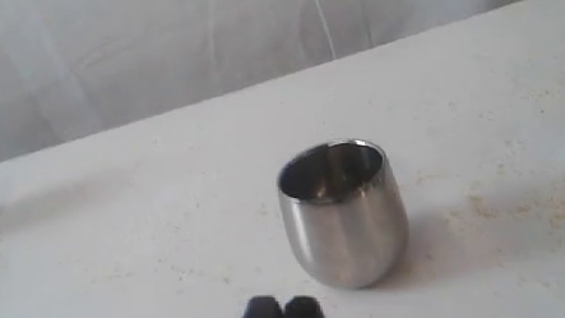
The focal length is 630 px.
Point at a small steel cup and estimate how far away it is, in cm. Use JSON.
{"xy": [336, 216], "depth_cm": 34.2}
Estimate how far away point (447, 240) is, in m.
0.40
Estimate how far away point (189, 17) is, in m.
0.76
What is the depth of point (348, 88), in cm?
63.0
